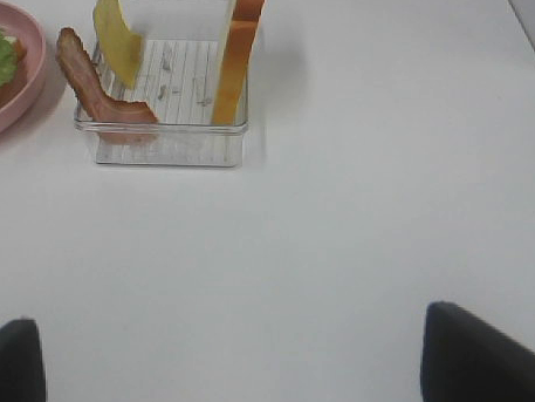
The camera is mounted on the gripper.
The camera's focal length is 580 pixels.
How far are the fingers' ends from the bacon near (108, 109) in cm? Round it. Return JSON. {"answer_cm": 37}
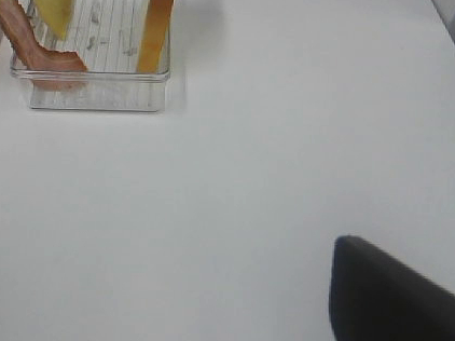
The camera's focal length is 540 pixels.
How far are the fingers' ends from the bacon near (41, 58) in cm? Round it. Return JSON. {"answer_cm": 37}
